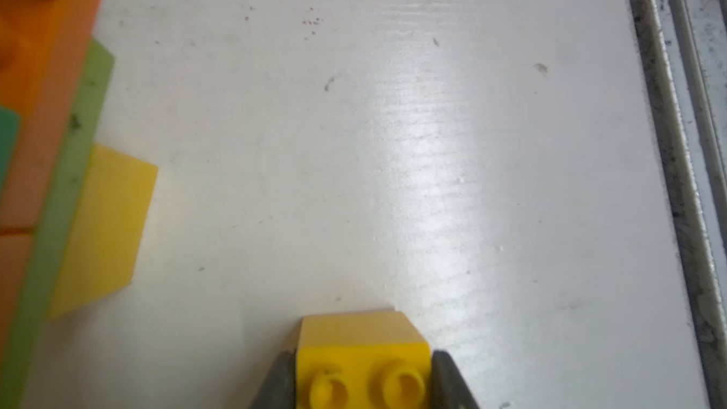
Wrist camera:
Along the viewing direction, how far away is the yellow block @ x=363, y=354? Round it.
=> 8cm
